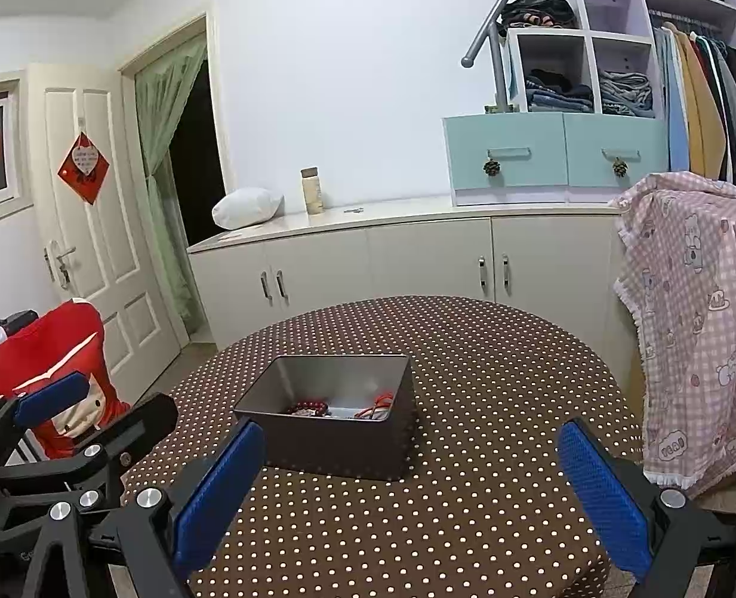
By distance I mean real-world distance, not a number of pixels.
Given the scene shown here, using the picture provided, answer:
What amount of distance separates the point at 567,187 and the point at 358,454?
1052 millimetres

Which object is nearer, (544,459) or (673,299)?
(544,459)

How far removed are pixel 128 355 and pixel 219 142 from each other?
1270 mm

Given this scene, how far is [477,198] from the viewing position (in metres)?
1.08

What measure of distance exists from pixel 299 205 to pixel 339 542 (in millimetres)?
1579

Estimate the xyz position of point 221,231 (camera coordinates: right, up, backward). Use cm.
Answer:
(-95.9, 44.3, -224.1)

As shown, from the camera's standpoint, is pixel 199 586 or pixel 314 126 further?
pixel 314 126

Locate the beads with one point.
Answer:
(310,408)

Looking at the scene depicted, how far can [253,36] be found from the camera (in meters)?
1.39

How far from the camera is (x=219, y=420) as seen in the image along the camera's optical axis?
38.7 cm

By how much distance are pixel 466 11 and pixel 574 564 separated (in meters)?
1.64

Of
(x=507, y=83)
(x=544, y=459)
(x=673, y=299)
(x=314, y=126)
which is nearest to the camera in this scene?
(x=544, y=459)

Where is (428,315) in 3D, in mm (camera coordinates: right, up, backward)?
(91, -25, -556)

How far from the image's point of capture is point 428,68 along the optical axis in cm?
125.1

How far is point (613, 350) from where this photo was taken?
3.324 feet

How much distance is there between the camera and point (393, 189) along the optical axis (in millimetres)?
1491

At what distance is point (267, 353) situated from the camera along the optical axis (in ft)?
1.73

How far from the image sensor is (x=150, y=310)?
205.8 centimetres
